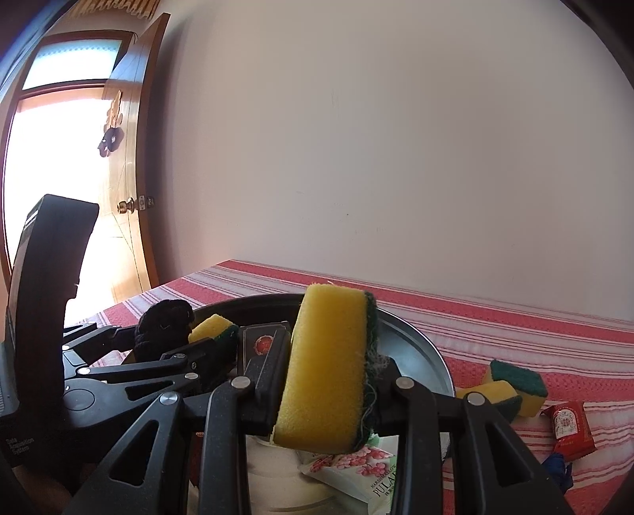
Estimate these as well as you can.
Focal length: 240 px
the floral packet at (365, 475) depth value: 12 cm
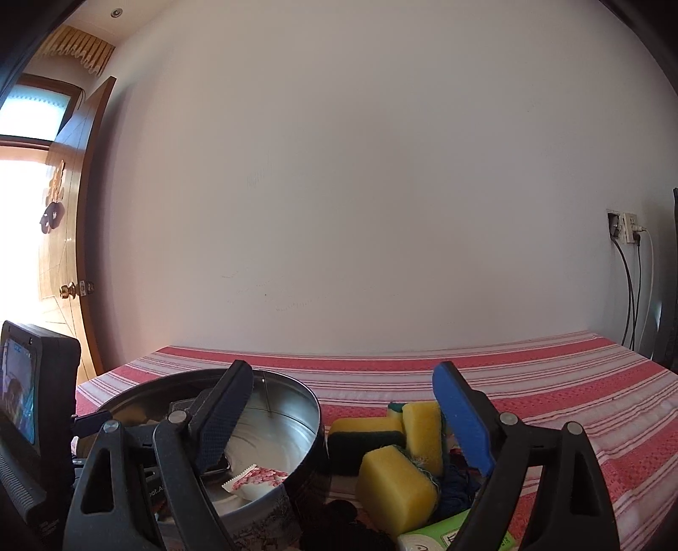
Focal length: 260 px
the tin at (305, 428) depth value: 27 cm
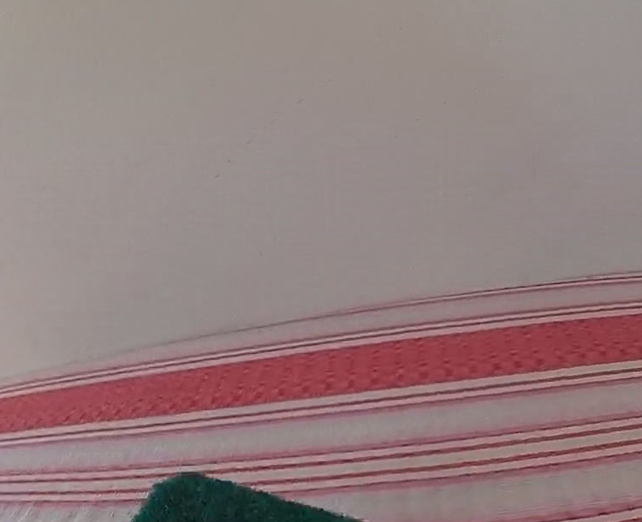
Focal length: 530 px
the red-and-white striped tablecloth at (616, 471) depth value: 20 cm
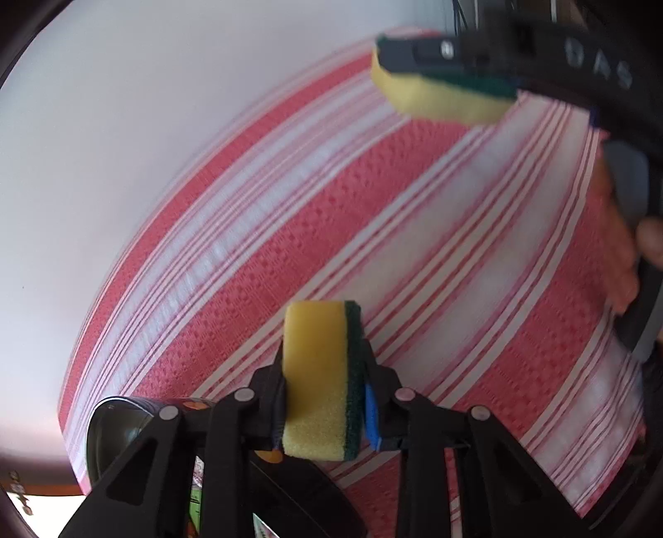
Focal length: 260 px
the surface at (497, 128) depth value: 17 cm
